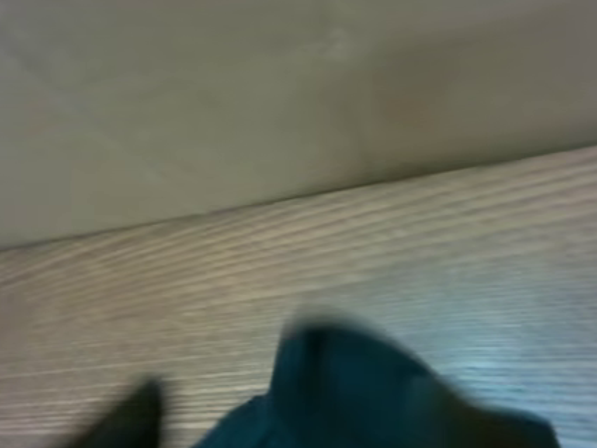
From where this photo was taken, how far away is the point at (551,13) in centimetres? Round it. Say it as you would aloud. twenty-one centimetres
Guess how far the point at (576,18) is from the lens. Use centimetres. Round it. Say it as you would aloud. twenty-one centimetres
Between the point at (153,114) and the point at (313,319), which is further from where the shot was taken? the point at (313,319)
